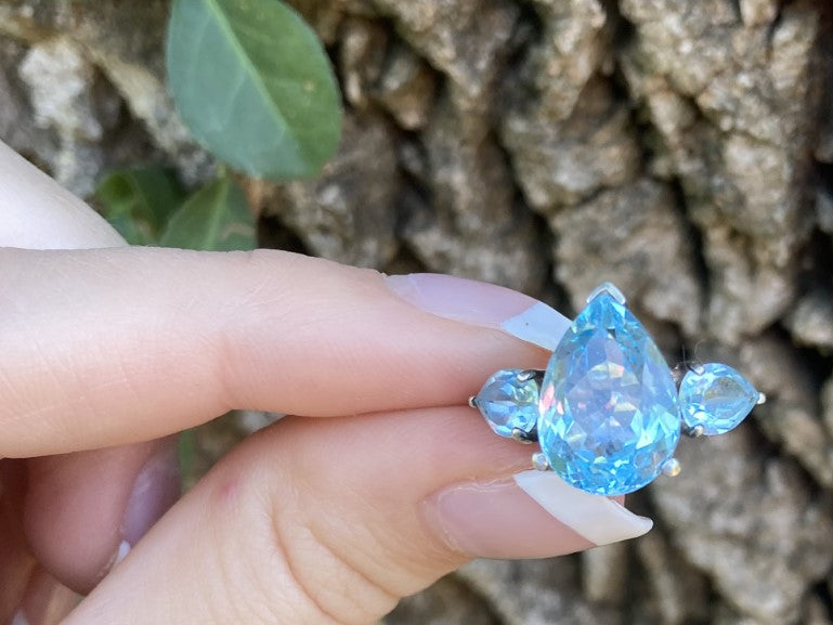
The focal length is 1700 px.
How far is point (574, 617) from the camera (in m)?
0.21
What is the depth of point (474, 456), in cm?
15.3
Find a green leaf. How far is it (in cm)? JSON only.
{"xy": [249, 76], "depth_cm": 16.5}
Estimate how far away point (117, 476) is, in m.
0.17
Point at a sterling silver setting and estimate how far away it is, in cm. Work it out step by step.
Position in the image: (613, 403)
Opposite edges: (469, 403), (763, 398)
Size in the image = √((763 − 469)² + (403 − 398)²) = 294 px
True size ≈ 2.5 cm
Depth = focal length × true size ÷ size in the image = 1700 × 2.5 ÷ 294 = 14.5 cm
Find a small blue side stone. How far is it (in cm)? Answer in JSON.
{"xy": [715, 398], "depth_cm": 15.0}
